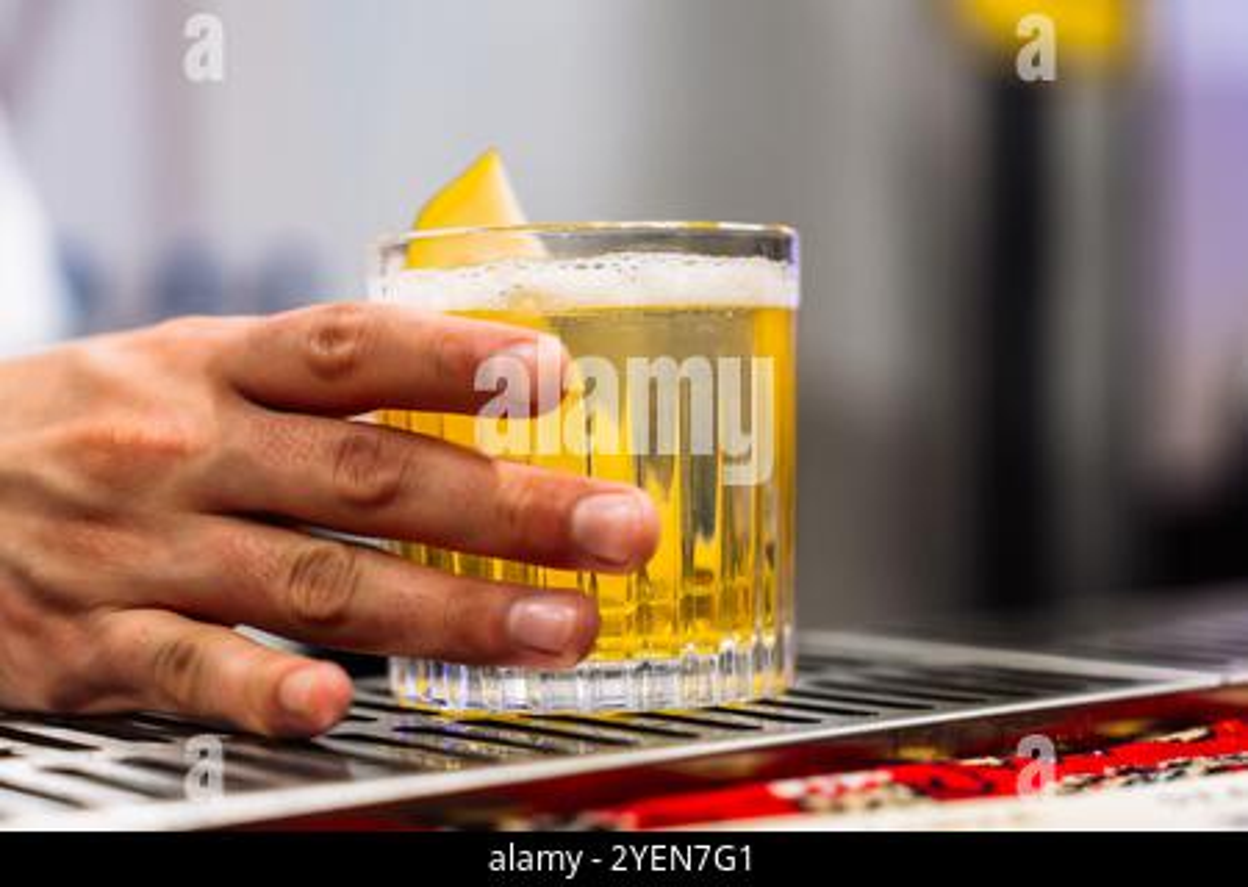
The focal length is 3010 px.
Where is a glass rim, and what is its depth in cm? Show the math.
Pixel: (592, 228)
Opposite edges: (375, 245), (791, 228)
Apparent size = sqrt((791 - 375)**2 + (245 - 228)**2) = 416 px
Physical size ~ 8.0 cm
Distance from the camera = focal length * physical size / apparent size = 3010 * 8.0 / 416 = 57.9 cm
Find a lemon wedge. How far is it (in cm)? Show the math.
Pixel: (472, 212)
Opposite edges: (409, 267), (511, 187)
Apparent size = sqrt((511 - 409)**2 + (267 - 187)**2) = 130 px
Physical size ~ 2.7 cm
Distance from the camera = focal length * physical size / apparent size = 3010 * 2.7 / 130 = 62.5 cm
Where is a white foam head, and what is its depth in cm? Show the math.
Pixel: (597, 281)
Opposite edges: (370, 286), (797, 281)
Apparent size = sqrt((797 - 370)**2 + (286 - 281)**2) = 427 px
Physical size ~ 8.2 cm
Distance from the camera = focal length * physical size / apparent size = 3010 * 8.2 / 427 = 57.8 cm
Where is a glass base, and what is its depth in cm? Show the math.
Pixel: (600, 683)
Opposite edges: (395, 691), (791, 674)
Apparent size = sqrt((791 - 395)**2 + (691 - 674)**2) = 396 px
Physical size ~ 7.6 cm
Distance from the camera = focal length * physical size / apparent size = 3010 * 7.6 / 396 = 57.8 cm
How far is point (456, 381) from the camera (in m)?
0.553
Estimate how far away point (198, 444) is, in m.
0.575
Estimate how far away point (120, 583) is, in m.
0.582
